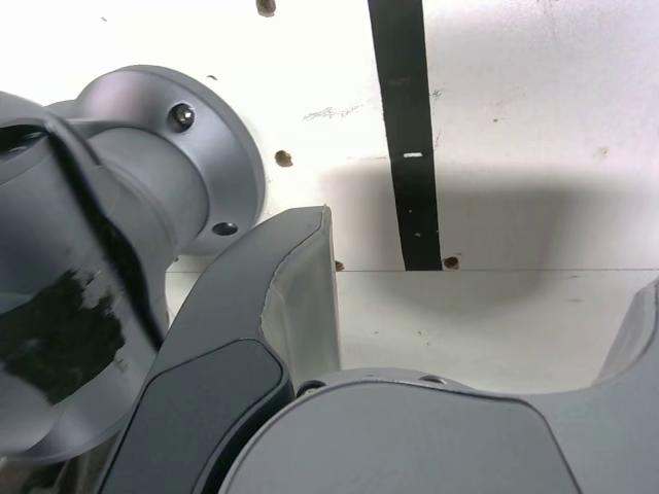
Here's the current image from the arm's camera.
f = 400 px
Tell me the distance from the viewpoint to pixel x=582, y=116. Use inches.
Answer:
6.3
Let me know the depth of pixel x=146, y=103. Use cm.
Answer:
17.9
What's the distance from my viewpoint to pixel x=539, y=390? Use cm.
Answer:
26.2
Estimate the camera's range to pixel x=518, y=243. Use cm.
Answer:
20.0
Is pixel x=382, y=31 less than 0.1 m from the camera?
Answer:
No.
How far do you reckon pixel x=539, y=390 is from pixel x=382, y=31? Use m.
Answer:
0.239
